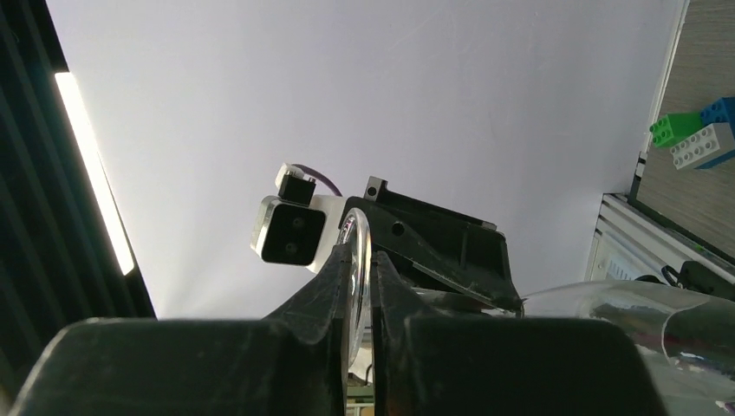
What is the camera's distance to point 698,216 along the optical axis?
0.487 meters

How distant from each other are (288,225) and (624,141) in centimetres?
65.5

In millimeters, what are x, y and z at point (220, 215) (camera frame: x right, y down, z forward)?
(-287, 12, 719)

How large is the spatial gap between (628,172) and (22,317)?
86.11 inches

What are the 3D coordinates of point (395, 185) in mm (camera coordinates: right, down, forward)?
(48, -44, 690)

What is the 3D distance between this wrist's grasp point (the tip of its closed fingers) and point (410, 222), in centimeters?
8.4

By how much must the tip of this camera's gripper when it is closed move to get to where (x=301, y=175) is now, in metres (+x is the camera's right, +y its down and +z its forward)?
(-0.044, -0.040, 0.108)

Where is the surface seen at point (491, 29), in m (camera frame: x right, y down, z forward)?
(0.191, -0.280, 0.582)

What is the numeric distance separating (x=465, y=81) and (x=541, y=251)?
1.217 ft

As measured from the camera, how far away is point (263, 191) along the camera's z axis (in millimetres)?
698

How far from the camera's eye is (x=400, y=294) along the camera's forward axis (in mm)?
91

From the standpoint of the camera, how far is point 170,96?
62.7cm

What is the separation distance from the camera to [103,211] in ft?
6.802

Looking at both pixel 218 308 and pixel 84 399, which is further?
pixel 218 308

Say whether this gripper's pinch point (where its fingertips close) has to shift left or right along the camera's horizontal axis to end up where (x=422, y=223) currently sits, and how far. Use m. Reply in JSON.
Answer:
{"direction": "right", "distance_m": 0.035}

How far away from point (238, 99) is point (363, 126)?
215 mm

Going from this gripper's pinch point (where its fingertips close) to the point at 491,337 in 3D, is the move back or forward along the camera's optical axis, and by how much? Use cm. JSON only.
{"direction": "back", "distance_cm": 11.7}

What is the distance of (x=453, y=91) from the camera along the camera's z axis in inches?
24.47

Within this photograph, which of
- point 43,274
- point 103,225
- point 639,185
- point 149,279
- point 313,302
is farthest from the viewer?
point 103,225

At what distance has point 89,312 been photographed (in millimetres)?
2035

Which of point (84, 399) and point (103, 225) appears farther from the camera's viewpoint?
point (103, 225)

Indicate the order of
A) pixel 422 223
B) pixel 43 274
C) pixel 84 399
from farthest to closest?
pixel 43 274
pixel 422 223
pixel 84 399

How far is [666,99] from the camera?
0.536 m

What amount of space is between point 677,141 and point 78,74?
0.887 m

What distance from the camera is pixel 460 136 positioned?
2.141ft

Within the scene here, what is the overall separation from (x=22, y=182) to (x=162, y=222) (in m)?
1.381
